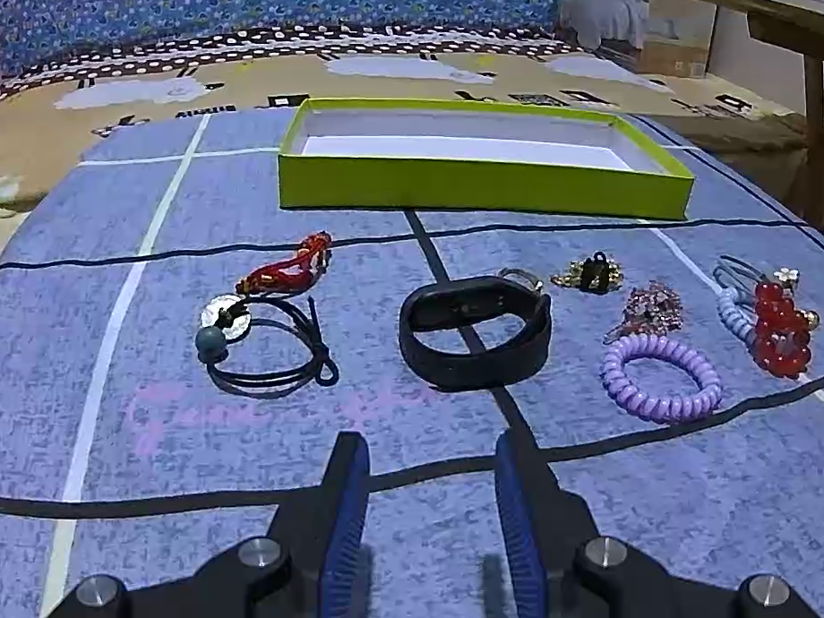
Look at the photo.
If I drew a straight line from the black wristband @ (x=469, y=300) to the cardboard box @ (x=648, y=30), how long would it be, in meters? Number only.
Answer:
1.361
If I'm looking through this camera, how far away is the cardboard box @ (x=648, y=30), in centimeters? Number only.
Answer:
124.7
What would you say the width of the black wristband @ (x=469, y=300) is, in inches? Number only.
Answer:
2.4
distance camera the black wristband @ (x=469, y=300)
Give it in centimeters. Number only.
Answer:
24.1
